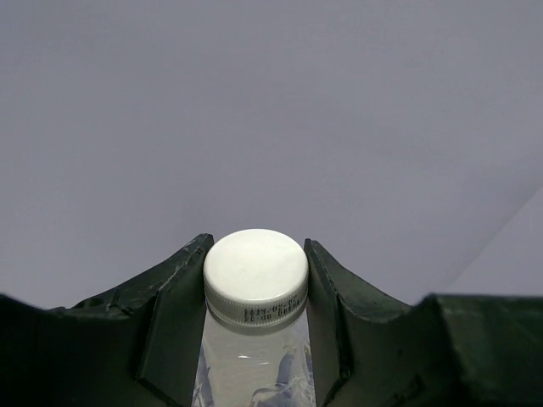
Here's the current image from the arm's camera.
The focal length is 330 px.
Q1. checking depth order, the point at (46, 76) or the point at (275, 136) nearer the camera?
A1. It's the point at (46, 76).

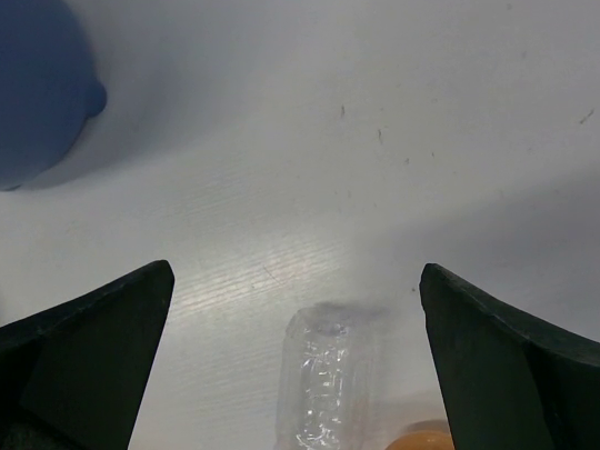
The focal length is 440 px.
Q2. checking depth order, the point at (539, 399) or the point at (421, 167) nearer the camera?
A2. It's the point at (539, 399).

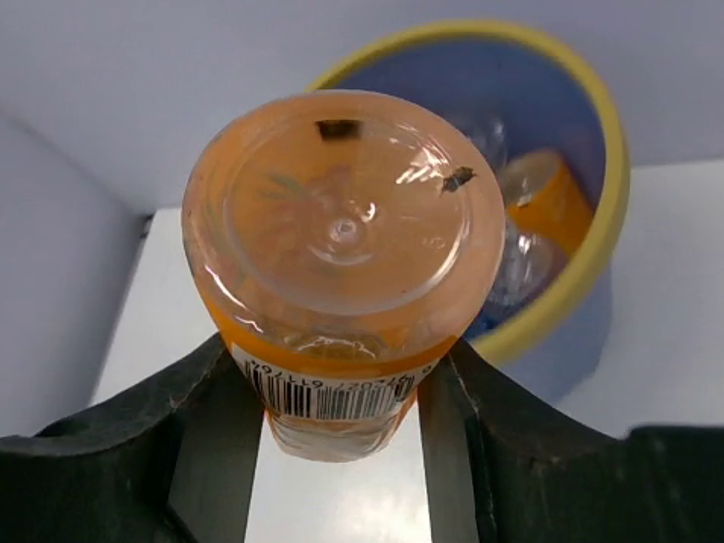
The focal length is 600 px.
Q3. checking depth order, the point at (416, 328) or the point at (163, 216) nearer the camera?
A3. It's the point at (416, 328).

